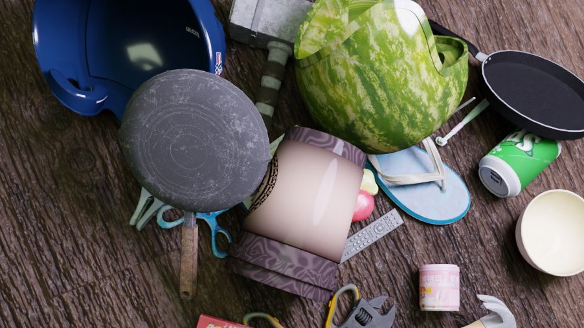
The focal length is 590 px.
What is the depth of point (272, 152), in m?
0.94
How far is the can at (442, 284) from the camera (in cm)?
98.9
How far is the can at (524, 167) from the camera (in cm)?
104.5
